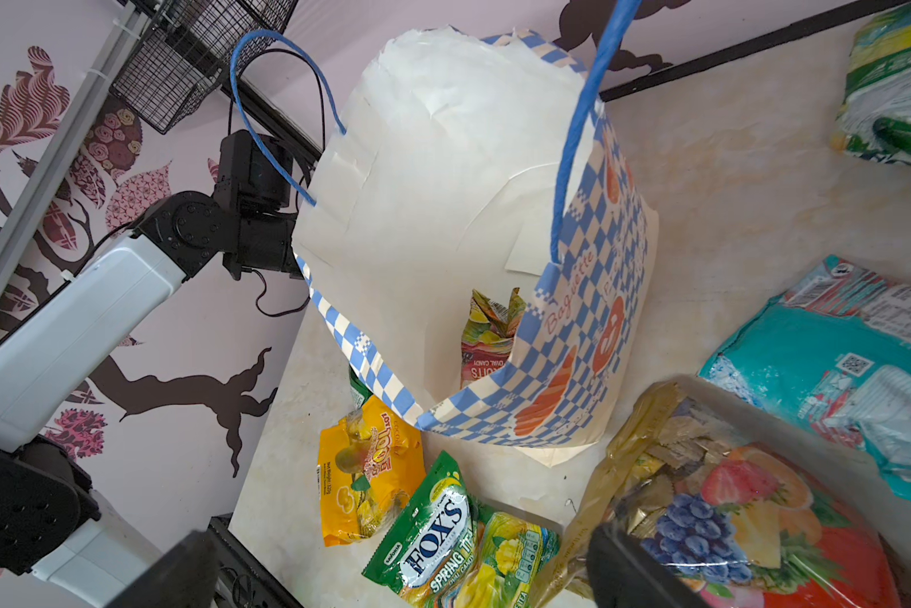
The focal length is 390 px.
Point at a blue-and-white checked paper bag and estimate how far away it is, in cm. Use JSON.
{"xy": [425, 223], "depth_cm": 46.1}
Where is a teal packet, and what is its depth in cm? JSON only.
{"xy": [846, 357], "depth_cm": 25.6}
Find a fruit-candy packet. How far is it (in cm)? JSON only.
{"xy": [372, 452], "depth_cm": 46.7}
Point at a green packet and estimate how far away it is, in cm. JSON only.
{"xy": [460, 557], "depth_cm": 38.2}
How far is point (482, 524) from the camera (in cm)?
39.7
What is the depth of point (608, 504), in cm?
29.4
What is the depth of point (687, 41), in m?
0.463
